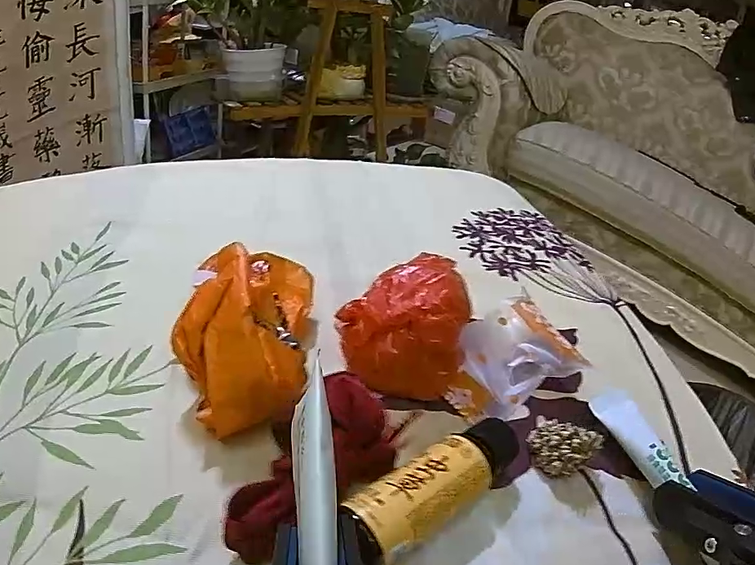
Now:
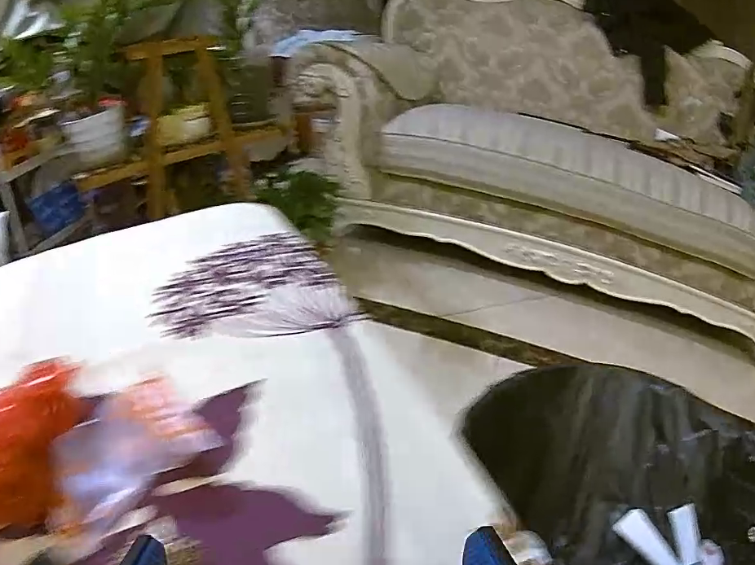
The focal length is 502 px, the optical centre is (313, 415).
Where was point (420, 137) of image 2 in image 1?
[552, 150]
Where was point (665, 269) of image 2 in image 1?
[744, 332]
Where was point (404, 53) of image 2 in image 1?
[543, 66]
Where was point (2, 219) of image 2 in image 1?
[145, 126]
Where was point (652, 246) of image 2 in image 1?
[738, 307]
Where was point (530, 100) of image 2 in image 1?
[650, 141]
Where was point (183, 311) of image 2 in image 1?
[488, 253]
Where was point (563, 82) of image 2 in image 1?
[685, 132]
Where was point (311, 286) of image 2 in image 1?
[583, 267]
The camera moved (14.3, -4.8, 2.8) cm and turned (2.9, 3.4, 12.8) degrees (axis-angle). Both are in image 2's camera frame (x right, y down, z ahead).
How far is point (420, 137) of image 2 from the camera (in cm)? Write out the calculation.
Same point in image 1: (552, 150)
Lens distortion: too large to triangulate
Depth: about 126.9 cm
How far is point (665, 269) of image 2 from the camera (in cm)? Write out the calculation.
Same point in image 1: (744, 332)
Lens distortion: too large to triangulate
Depth: about 116.8 cm
